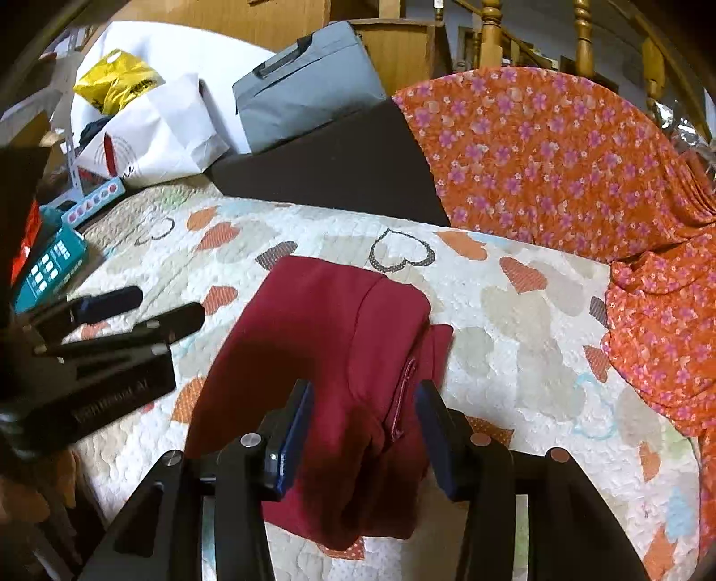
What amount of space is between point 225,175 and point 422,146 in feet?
1.737

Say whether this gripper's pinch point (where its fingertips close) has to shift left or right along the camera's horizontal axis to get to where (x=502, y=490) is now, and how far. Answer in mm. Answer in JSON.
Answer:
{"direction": "right", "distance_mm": 35}

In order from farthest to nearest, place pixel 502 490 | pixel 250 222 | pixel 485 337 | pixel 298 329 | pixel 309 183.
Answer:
pixel 309 183, pixel 250 222, pixel 485 337, pixel 298 329, pixel 502 490

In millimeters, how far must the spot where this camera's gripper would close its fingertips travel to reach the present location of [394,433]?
68

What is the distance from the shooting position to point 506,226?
19.30 inches

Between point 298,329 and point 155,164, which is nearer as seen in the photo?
point 298,329

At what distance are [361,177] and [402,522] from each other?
1.882ft

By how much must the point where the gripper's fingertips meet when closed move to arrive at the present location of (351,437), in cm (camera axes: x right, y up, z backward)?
(-0.6, -4.2, -3.7)

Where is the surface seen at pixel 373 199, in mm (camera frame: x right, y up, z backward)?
(29, 248, -549)

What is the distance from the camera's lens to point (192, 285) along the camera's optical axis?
15.12 inches

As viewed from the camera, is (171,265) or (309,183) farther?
(309,183)

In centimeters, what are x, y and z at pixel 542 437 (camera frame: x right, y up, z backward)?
(19.1, -12.6, -22.2)

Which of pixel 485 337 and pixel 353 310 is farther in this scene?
pixel 485 337

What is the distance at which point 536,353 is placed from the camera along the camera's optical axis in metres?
0.295

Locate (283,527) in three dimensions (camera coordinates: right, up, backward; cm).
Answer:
(-4.6, -12.7, -12.7)

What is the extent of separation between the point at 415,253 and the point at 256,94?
0.571 metres

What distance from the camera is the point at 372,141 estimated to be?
1.530 feet

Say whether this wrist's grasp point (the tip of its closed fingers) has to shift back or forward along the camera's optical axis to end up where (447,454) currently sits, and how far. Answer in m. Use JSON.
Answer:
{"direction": "back", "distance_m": 0.057}

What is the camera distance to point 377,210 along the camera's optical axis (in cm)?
56.2

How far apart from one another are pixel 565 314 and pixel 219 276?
0.546 meters

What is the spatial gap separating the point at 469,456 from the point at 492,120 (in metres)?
0.527

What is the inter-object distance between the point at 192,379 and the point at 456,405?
11.27 inches

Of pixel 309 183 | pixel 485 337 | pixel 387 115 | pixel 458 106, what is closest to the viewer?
pixel 485 337

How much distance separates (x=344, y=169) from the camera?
0.525 metres

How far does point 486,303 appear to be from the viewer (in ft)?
1.148

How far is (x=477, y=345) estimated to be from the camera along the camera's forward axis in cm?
30.4

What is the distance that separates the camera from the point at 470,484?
62 millimetres
